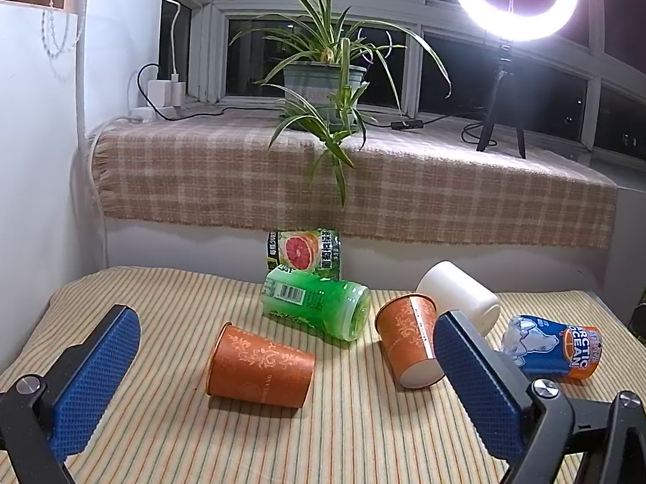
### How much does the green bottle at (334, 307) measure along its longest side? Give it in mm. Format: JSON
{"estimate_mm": 126}

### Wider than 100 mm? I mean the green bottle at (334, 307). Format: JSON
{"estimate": false}

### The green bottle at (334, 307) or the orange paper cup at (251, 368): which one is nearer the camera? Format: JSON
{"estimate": "orange paper cup"}

